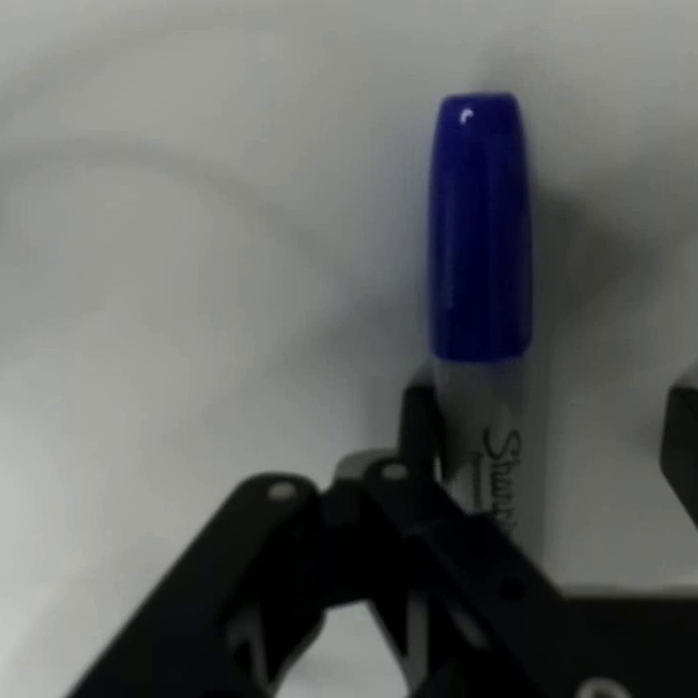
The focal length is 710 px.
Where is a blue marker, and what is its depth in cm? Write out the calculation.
Position in the image: (477, 190)
Endpoints: (431, 329), (531, 324)
Span in the image = √((531 − 431)² + (329 − 324)²) = 100 px
Real span ≈ 1.9 cm
Depth = focal length × real span / span in the image = 710 × 1.9 / 100 = 13.5 cm
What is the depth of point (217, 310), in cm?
14.8
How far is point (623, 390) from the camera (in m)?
0.155
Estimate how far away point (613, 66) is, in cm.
12.9
